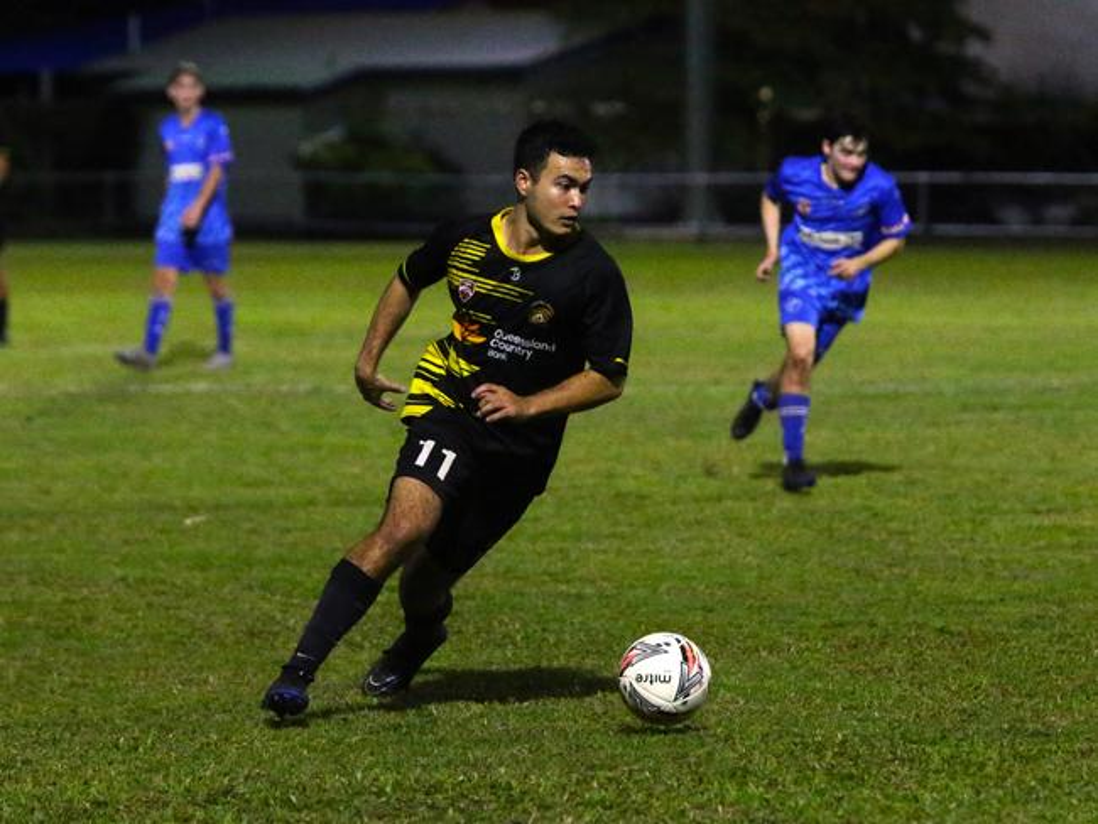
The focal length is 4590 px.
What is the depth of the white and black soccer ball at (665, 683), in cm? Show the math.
Endpoints: (618, 677), (712, 677)
True span ≈ 28.9 cm
Apparent span = 712 - 618 = 94 px
Depth = focal length × true span / apparent span = 4590 × 28.9 / 94 = 1411.2 cm
